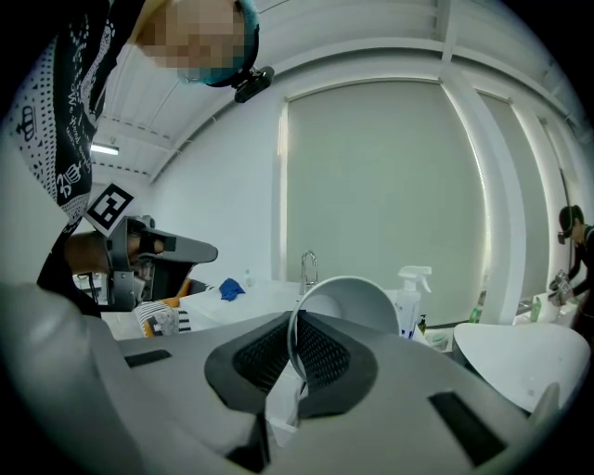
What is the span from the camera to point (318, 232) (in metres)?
0.98

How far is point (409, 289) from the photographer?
274 millimetres

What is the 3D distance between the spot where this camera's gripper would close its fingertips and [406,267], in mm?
342

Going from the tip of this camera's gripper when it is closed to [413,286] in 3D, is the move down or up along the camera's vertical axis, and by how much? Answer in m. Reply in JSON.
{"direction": "down", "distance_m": 0.051}

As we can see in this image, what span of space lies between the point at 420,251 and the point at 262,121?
1.66 meters

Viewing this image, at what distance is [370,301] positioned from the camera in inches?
4.49

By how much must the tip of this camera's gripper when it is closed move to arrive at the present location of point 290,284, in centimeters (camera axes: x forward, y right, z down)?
(75.7, -3.0, 21.3)

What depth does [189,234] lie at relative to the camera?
1.46 m

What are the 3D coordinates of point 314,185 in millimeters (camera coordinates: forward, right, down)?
(997, 131, -437)

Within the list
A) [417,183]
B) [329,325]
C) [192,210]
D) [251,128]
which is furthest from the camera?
[192,210]

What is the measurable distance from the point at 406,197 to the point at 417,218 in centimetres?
15.4

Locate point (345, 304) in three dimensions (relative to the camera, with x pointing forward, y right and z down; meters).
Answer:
(0.125, 0.048, 0.061)

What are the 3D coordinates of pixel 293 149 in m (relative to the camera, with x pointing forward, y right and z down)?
(1.069, -0.026, -0.807)

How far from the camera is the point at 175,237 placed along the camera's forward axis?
15.3cm

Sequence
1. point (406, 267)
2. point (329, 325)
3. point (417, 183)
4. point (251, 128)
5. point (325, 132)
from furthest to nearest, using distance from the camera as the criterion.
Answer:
1. point (251, 128)
2. point (325, 132)
3. point (417, 183)
4. point (406, 267)
5. point (329, 325)

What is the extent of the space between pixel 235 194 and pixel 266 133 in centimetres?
60.4

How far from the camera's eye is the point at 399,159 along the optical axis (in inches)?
29.36

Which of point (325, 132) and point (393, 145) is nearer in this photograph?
point (393, 145)

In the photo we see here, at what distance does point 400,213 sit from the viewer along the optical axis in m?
0.77

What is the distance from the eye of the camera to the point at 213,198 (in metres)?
1.25

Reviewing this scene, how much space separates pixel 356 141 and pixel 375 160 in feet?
0.71

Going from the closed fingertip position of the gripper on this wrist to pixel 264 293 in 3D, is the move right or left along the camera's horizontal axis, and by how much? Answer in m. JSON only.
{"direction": "left", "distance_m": 0.199}

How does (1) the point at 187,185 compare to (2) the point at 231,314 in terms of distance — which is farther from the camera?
(1) the point at 187,185

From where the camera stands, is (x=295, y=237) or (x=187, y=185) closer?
(x=295, y=237)

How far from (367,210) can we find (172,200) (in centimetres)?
275.8

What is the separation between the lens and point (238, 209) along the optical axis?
108.3 centimetres

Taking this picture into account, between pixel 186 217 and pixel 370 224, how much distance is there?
206.3 centimetres
